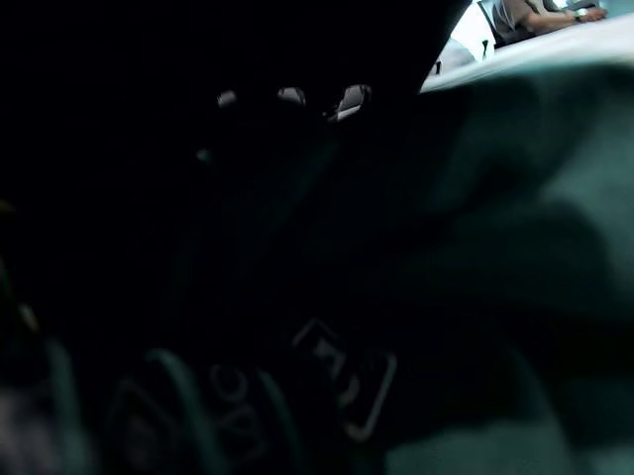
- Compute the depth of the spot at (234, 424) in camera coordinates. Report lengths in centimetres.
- The spot at (234, 424) lies at roughly 4.4 centimetres from the camera.
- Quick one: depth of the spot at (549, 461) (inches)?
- Relative to the camera, the spot at (549, 461) sits at a depth of 1.5 inches.
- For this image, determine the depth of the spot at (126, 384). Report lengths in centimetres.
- From the lens, the spot at (126, 384) is about 4.4 centimetres away.
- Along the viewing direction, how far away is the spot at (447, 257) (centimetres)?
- From where the picture was taken, the spot at (447, 257) is about 5.6 centimetres away.
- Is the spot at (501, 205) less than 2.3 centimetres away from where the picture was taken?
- no
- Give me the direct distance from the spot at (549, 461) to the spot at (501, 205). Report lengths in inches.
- Straight-line distance, the spot at (549, 461) to the spot at (501, 205): 1.5 inches.
